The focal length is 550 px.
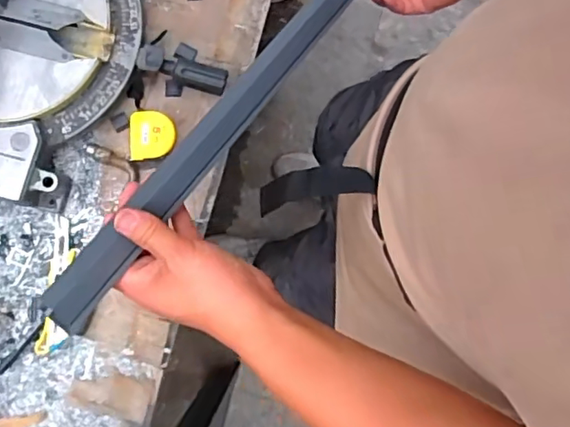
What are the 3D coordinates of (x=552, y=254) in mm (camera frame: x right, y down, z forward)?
(120, 15, 273)

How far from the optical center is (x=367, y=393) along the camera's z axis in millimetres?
424

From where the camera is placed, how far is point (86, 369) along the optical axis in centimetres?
79.5

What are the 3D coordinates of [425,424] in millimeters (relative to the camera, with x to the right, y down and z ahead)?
(89, 133, 410)

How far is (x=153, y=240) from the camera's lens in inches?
17.31

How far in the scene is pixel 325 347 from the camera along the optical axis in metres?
0.441

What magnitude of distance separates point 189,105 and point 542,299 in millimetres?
615

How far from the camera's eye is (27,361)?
0.786m

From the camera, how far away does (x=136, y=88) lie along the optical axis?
0.785m

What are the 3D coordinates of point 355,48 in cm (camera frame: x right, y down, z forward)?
(19.8, -48.1, 154.7)

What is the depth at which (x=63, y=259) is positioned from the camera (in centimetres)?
77.2

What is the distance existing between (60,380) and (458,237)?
651mm

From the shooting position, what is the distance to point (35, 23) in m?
0.702

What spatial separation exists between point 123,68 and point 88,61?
1.95 inches

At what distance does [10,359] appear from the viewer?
77.1 centimetres
